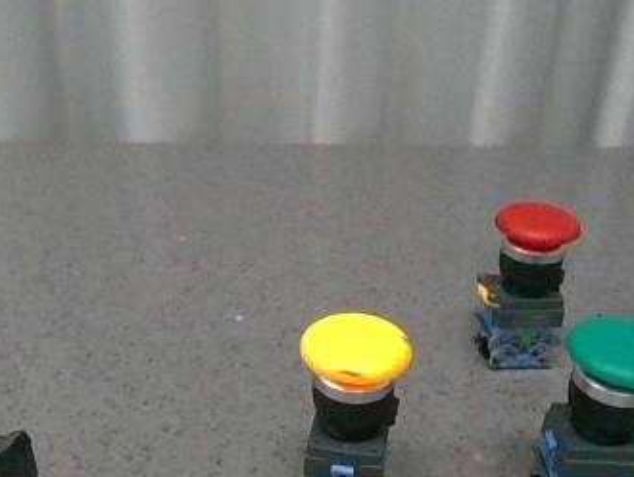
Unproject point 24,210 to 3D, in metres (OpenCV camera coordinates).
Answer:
(-0.206, -0.019, 0.527)

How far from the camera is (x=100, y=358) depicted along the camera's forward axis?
1.222 feet

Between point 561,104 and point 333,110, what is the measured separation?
0.202 metres

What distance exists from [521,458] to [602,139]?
0.444m

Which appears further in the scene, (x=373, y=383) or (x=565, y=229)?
(x=565, y=229)

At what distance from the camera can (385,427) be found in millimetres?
277

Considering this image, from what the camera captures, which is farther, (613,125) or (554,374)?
(613,125)

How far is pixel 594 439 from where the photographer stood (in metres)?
0.278

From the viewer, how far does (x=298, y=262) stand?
1.551 ft

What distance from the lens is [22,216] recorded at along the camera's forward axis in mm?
517

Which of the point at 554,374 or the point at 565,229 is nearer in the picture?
the point at 565,229

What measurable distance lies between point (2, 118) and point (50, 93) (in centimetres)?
4.6

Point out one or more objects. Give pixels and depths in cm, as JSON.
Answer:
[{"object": "green button", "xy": [609, 420], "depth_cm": 27.1}, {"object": "yellow button", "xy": [356, 404], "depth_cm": 25.9}, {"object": "red button", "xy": [533, 279], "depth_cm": 36.2}]

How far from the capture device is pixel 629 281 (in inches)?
18.55

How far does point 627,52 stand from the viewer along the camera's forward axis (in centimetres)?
66.4

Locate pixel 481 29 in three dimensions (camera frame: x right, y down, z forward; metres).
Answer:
(0.133, -0.170, 0.649)

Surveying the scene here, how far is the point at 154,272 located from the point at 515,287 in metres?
0.210

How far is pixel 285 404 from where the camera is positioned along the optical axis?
34.7cm
